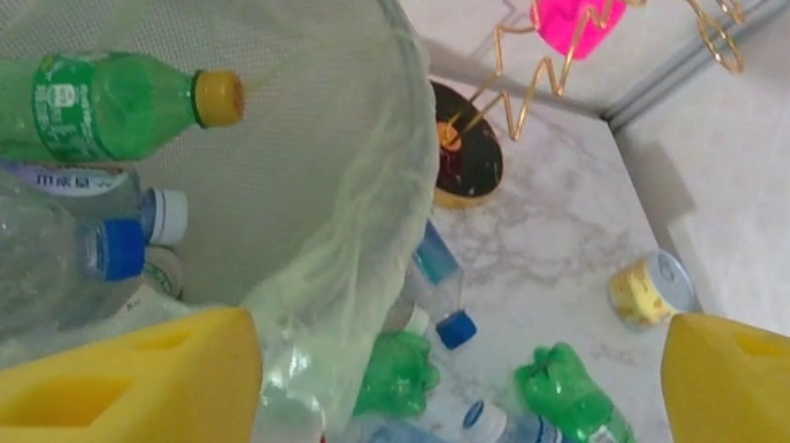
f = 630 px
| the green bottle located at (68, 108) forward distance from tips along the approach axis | 0.209 m. |
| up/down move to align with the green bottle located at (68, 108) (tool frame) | Down: 0.064 m. |
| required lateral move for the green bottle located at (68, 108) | Left. |
